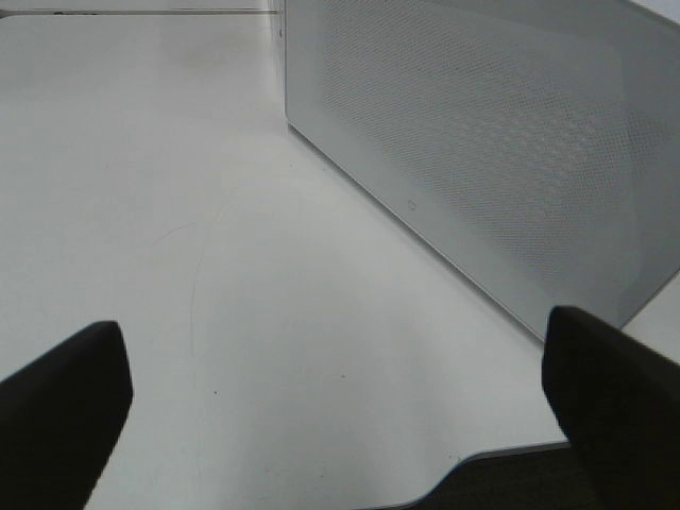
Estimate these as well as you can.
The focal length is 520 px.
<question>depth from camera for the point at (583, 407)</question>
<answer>~10.6 centimetres</answer>
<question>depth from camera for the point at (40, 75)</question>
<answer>~56.4 centimetres</answer>
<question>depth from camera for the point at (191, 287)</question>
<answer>~40.5 centimetres</answer>
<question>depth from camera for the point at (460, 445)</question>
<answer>~34.2 centimetres</answer>
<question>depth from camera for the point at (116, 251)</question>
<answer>~42.2 centimetres</answer>
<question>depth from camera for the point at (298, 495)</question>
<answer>~31.6 centimetres</answer>
